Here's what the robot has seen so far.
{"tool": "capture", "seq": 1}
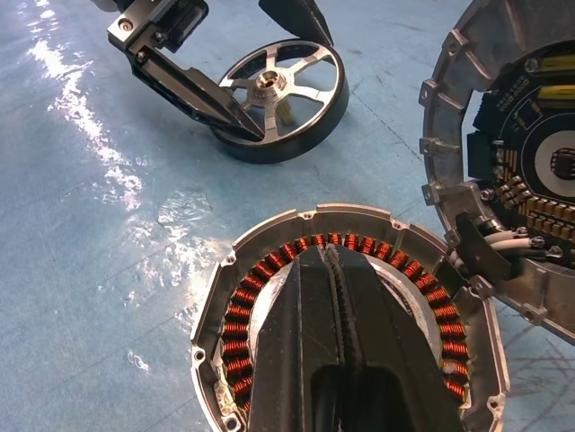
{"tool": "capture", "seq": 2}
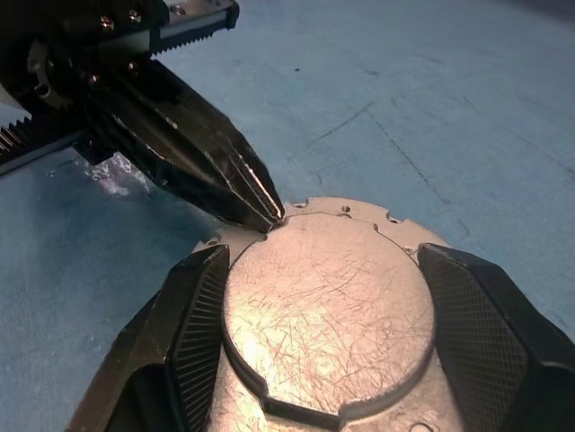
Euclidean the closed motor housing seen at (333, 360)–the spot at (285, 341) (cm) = 1.2
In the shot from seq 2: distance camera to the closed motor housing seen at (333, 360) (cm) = 8.1
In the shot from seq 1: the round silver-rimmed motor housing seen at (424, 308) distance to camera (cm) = 12.0
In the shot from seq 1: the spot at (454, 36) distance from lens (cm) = 9.7
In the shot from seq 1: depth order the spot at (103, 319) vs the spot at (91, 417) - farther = spot at (103, 319)
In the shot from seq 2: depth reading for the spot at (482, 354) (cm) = 7.1
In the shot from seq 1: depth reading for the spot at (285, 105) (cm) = 20.4
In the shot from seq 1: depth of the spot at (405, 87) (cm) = 24.5
